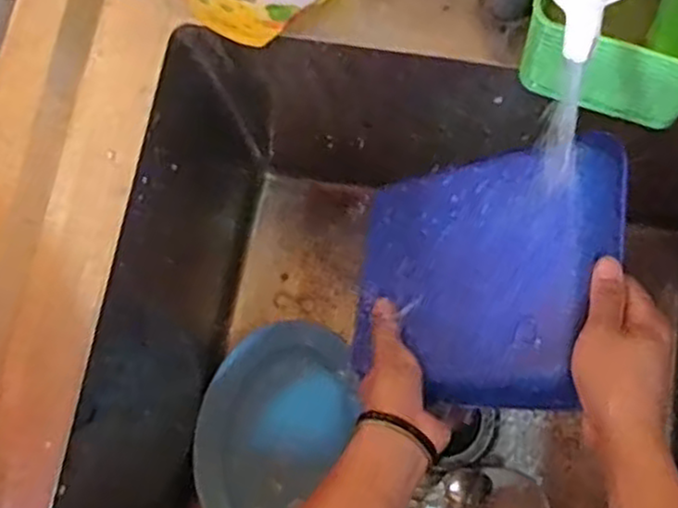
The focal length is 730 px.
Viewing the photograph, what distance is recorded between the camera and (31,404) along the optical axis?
0.51 meters

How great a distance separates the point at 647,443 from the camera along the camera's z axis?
41.3 cm

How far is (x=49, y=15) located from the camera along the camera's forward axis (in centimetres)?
57.3

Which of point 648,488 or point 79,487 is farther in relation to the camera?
point 79,487

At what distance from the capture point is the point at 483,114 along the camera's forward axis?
23.97 inches

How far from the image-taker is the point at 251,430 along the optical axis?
749 mm

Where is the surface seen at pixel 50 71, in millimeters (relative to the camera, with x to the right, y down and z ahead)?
(-204, -130, 561)

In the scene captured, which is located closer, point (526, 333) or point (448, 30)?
point (526, 333)

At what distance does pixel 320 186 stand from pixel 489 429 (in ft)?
1.05

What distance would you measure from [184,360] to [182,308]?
2.06 inches

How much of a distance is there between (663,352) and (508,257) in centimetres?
13.4

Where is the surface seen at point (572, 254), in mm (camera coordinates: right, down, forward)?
(162, 1, 488)

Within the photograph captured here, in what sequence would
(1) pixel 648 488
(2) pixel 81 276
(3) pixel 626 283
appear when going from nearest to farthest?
(1) pixel 648 488, (3) pixel 626 283, (2) pixel 81 276

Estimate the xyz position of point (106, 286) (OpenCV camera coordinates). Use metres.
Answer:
(-0.160, 0.024, 0.534)

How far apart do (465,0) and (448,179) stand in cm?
13.7

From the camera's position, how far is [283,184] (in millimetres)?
813

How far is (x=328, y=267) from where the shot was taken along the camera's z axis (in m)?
0.81

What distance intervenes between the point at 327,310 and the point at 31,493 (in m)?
0.37

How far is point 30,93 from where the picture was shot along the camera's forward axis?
0.56 m

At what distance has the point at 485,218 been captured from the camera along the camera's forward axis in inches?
21.76

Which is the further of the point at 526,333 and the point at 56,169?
the point at 56,169

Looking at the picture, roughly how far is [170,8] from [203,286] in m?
0.28

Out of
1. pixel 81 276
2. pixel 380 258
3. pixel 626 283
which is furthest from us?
pixel 380 258
